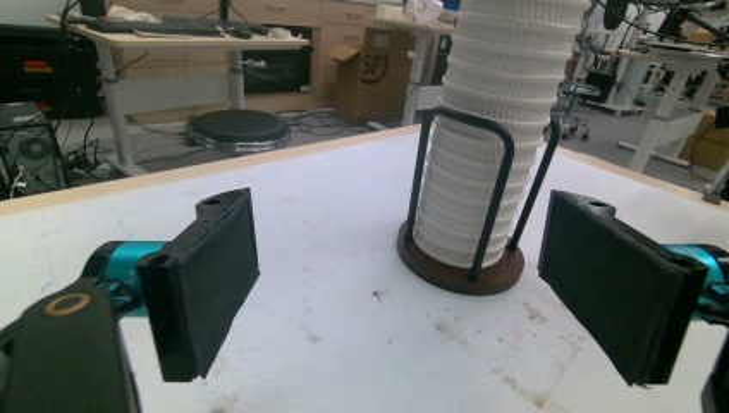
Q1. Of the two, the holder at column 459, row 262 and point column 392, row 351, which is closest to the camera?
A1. point column 392, row 351

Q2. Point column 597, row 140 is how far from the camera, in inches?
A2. 125.0 inches

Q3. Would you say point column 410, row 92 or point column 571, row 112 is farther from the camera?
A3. point column 571, row 112

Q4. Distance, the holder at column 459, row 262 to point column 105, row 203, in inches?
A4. 12.4 inches

